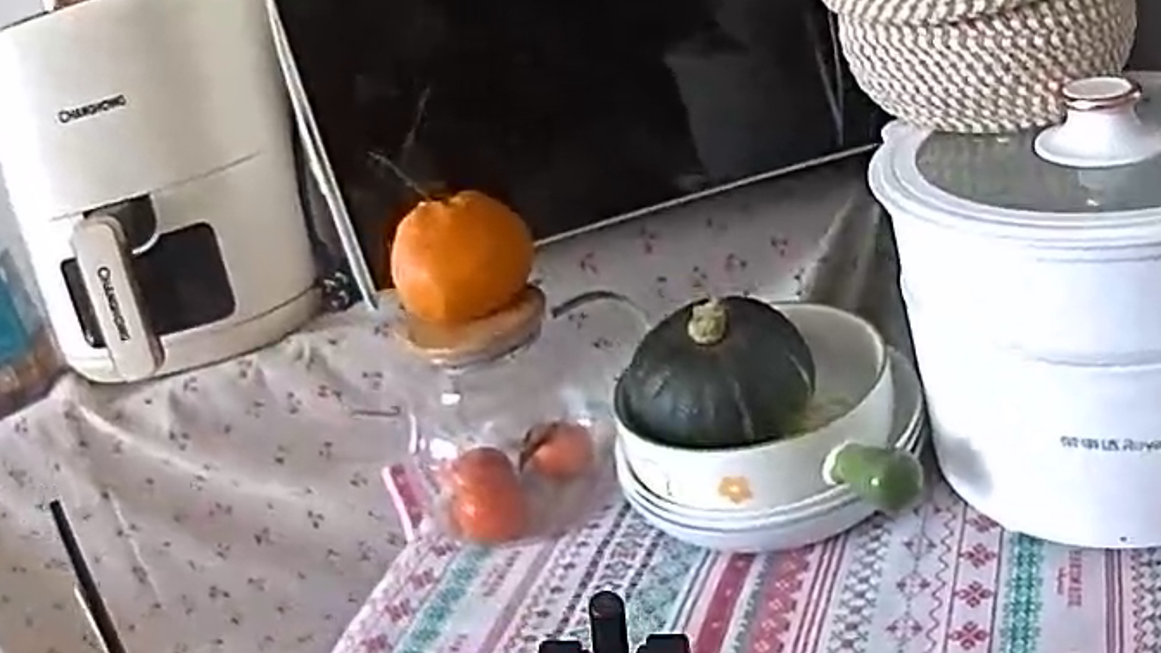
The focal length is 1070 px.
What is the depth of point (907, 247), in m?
0.481
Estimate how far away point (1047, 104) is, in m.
0.480
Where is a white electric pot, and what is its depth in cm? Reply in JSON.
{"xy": [1087, 263], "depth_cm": 39.0}
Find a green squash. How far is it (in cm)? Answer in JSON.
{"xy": [721, 372], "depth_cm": 53.4}
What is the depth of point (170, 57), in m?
0.665
